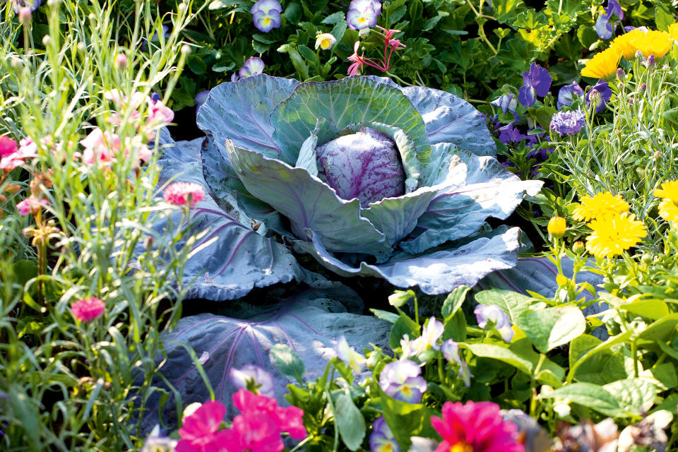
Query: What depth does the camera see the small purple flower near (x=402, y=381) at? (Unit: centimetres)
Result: 78
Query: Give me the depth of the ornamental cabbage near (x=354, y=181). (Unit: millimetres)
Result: 1086
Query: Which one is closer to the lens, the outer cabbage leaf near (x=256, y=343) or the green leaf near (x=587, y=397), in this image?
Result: green leaf
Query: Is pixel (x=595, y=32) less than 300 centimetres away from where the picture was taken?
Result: Yes.
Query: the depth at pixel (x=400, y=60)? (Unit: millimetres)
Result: 1410
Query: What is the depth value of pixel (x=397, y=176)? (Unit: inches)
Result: 44
